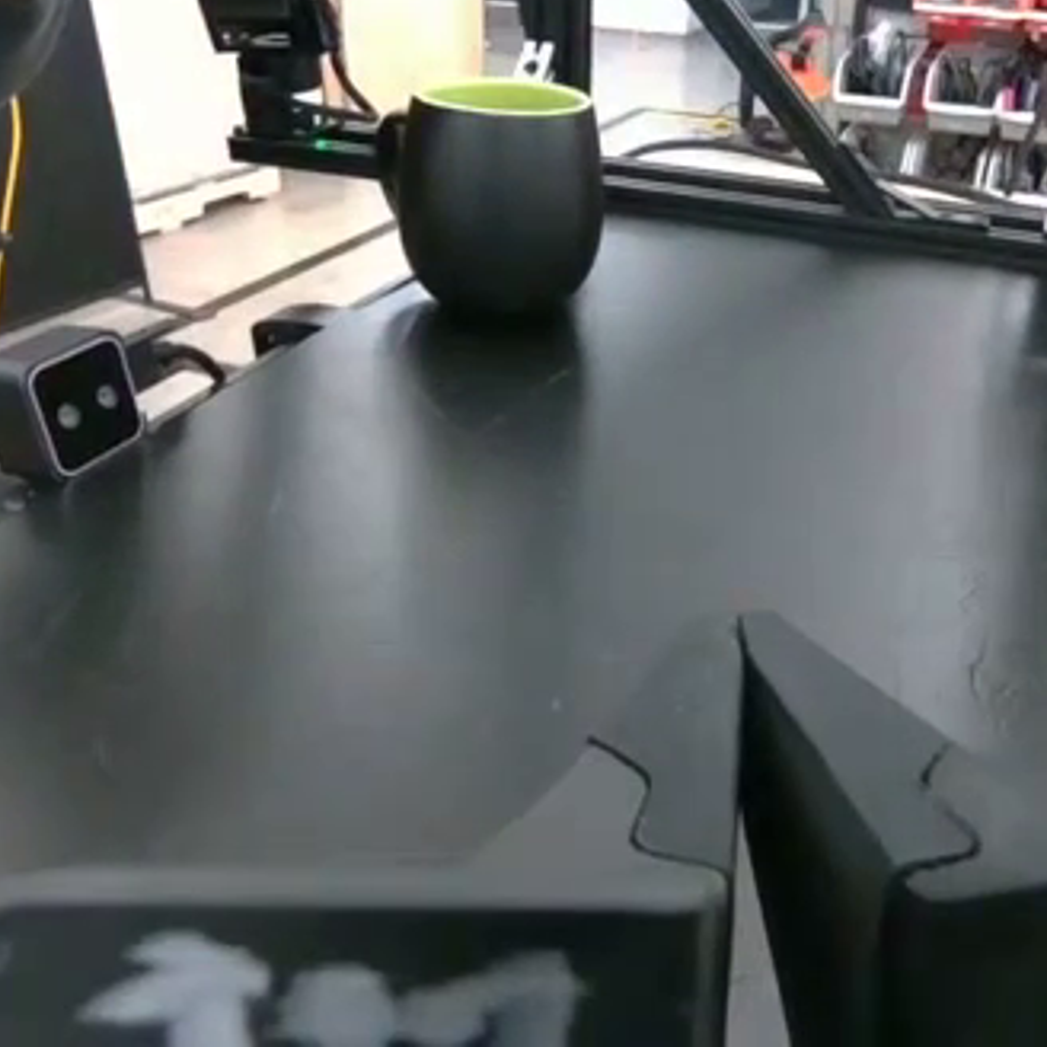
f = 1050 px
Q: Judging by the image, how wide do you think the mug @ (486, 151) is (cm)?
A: 10.1 centimetres.
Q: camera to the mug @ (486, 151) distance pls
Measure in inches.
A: 17.8 inches.
